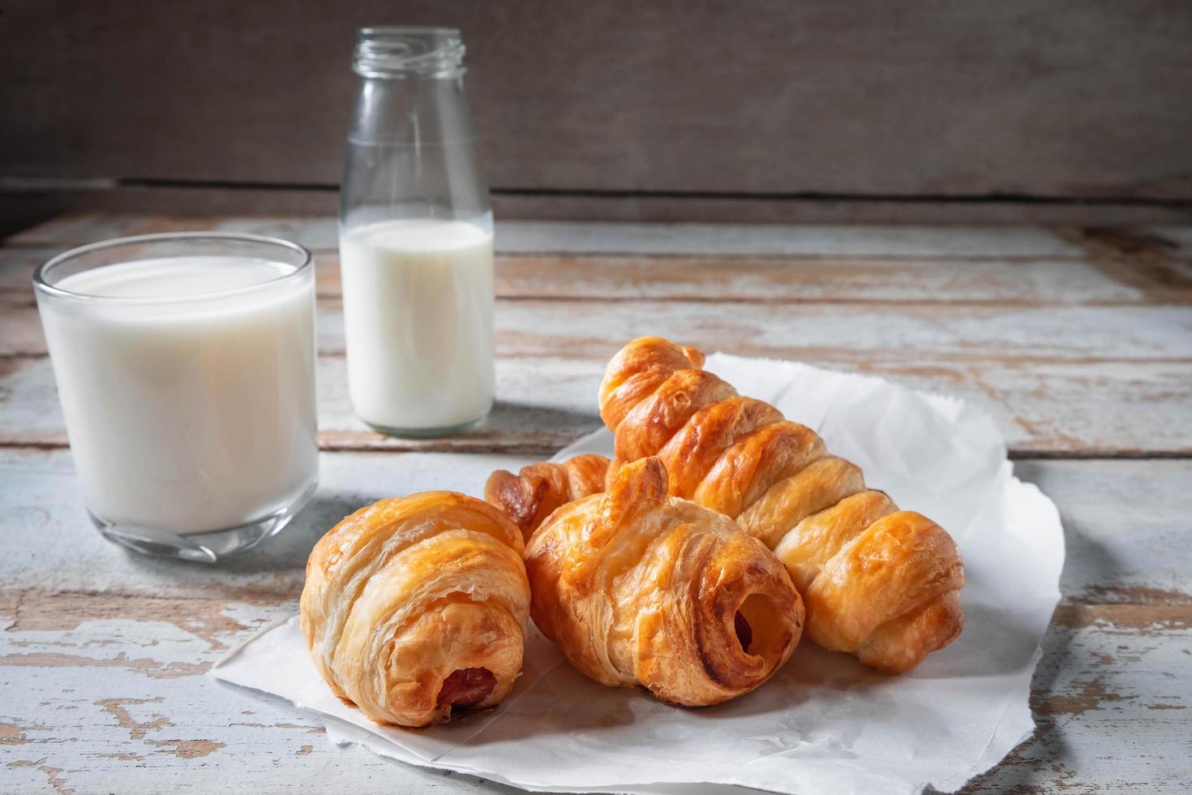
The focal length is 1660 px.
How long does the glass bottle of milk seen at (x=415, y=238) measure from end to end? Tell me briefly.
Best guess, 14.7 centimeters.

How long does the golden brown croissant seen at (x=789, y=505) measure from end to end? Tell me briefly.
Best guess, 12.6 centimeters.

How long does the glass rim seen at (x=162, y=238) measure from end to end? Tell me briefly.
Best guess, 8.5 centimeters.

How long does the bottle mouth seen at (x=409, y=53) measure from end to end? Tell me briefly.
Best guess, 3.7 centimeters.

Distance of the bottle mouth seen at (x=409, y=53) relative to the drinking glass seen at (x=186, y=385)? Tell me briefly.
Approximately 15.3 centimeters.

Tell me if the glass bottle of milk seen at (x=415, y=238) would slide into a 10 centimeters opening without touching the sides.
yes

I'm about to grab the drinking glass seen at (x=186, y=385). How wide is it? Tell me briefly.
Close to 7.7 centimeters.

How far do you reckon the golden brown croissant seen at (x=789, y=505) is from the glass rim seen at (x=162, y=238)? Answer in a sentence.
That's roughly 22.4 centimeters.

